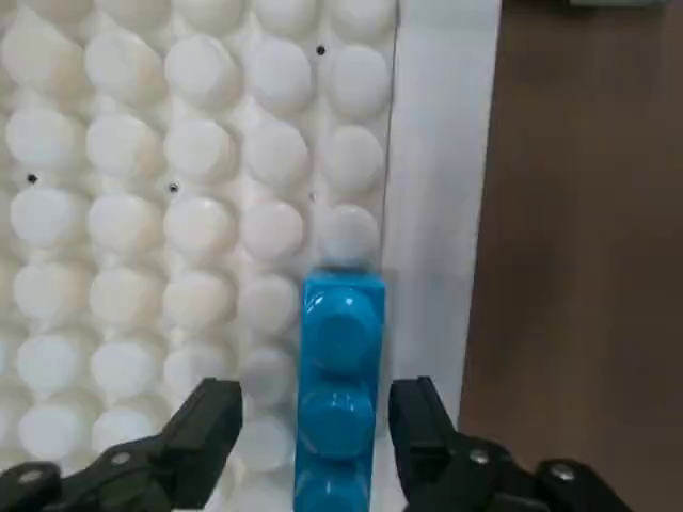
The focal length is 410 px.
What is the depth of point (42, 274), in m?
0.173
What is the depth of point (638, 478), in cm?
22.2
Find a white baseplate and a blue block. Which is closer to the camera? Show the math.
White baseplate: pixel (161, 192), depth ≈ 17.7 cm
Blue block: pixel (338, 364), depth ≈ 13.8 cm
Comparison: 13.8 < 17.7
Closer: blue block
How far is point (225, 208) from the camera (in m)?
0.171
